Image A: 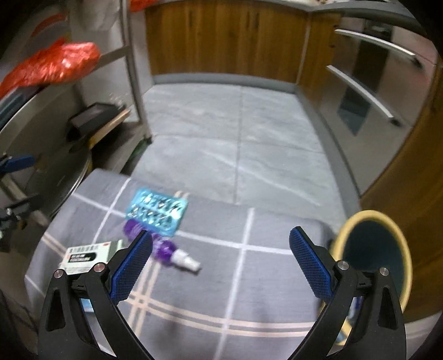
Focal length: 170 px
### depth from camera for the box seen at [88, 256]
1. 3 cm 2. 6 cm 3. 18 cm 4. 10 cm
3

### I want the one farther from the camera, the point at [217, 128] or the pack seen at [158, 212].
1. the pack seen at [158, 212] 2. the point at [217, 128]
2

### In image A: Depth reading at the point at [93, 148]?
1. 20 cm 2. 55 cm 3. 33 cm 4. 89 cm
2

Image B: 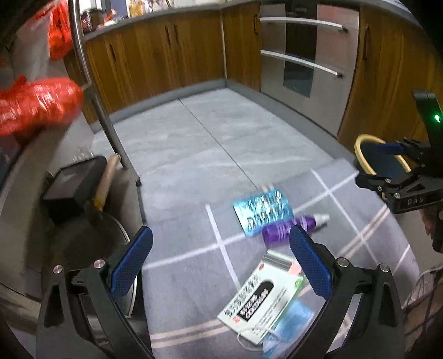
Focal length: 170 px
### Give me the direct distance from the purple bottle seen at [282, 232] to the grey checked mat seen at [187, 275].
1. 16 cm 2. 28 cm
1

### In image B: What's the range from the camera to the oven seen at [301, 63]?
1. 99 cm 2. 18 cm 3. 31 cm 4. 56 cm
4

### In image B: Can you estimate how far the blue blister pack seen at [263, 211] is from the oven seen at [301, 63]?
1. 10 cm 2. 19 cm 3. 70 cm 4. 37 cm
3

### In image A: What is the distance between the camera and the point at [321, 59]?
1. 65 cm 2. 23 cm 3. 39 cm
1

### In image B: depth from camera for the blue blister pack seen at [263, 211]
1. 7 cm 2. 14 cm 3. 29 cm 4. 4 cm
3

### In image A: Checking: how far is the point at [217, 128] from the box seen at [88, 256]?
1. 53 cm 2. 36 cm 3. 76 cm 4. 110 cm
3

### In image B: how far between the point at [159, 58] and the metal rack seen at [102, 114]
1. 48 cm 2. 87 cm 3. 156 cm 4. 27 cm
2

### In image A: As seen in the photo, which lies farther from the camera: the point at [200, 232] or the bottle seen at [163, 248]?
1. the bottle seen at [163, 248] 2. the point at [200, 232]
2

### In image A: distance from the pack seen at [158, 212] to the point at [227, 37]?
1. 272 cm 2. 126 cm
2

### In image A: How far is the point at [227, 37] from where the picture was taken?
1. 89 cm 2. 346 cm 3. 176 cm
1

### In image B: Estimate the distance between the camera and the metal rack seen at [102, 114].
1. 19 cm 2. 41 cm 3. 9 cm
2

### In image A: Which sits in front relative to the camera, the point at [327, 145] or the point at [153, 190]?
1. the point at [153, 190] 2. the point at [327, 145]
1

